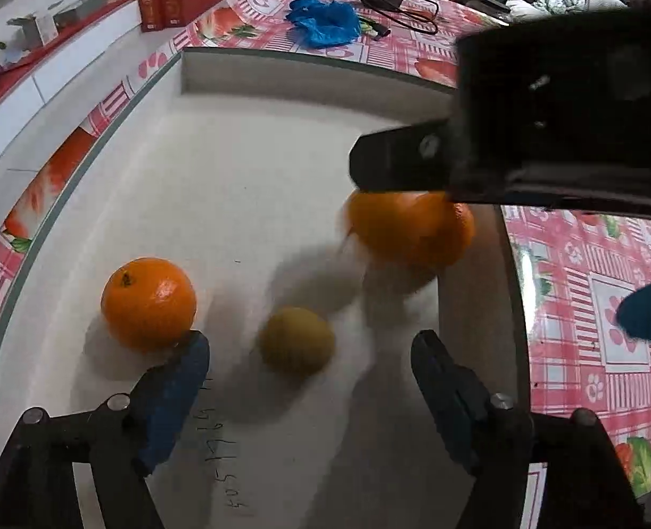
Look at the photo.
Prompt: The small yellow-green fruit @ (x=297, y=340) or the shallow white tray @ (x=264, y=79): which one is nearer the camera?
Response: The small yellow-green fruit

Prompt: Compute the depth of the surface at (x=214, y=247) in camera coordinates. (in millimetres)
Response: ~148 mm

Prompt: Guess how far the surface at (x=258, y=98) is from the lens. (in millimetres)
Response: ~212 mm

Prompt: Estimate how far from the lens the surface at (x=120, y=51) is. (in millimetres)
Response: ~1275 mm

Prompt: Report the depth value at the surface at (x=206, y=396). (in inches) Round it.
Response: ~4 in

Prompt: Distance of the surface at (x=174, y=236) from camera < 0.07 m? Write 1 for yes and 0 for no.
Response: 0

